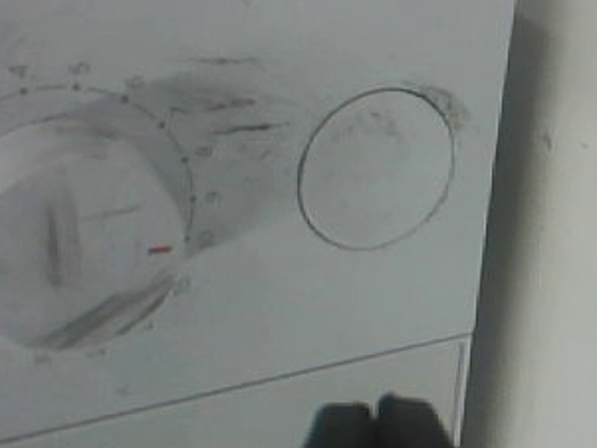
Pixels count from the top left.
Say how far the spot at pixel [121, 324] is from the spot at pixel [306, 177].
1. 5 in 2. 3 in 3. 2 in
3
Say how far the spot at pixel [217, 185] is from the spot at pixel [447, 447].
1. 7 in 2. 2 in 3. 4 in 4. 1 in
3
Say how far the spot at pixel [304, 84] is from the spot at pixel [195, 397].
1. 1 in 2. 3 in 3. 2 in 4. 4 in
2
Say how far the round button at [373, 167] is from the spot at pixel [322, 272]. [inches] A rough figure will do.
1 in.
